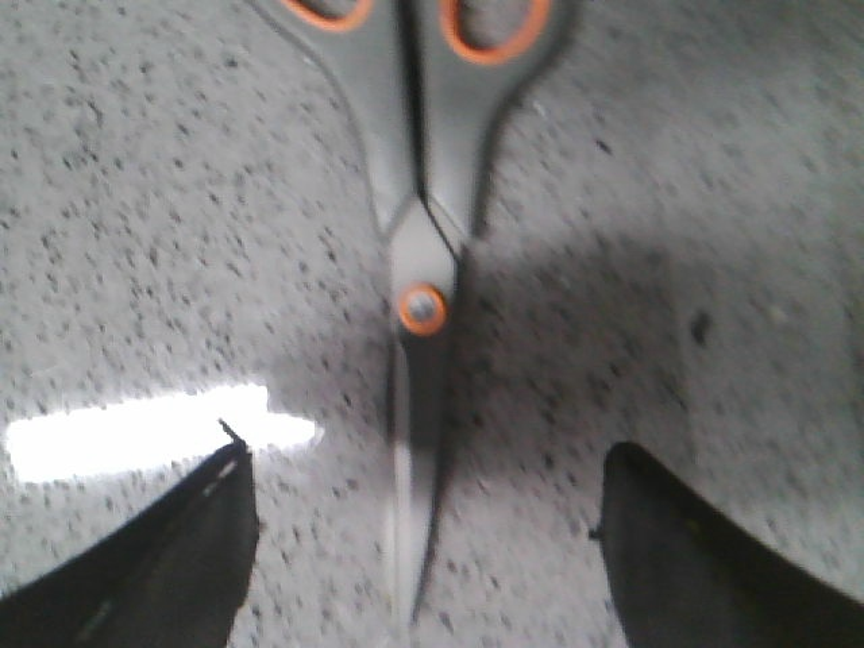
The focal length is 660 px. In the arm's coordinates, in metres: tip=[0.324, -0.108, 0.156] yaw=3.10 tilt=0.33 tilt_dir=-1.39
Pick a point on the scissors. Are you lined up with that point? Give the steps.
Scissors: pixel (427, 93)
Where the gripper would land: (453, 431)
Offset right in the picture: about -0.002 m
Offset up in the picture: about 0.079 m
Picture right, in the arm's axes = (cos(yaw), sin(yaw)) = (cos(3.10), sin(3.10)) = (-0.999, 0.042)
Picture up, in the arm's axes = (-sin(yaw), cos(yaw)) = (-0.042, -0.999)
Move = offset right * picture right + offset up * picture up = -0.002 * (-0.999, 0.042) + 0.079 * (-0.042, -0.999) = (-0.001, -0.079) m
Goal = tip + move = (0.324, -0.108) + (-0.001, -0.079) = (0.323, -0.187) m
Length of the move = sqrt((-0.001)^2 + (-0.079)^2) = 0.079 m
Lined up (within 0.02 m)? 0.079 >= 0.02, so no
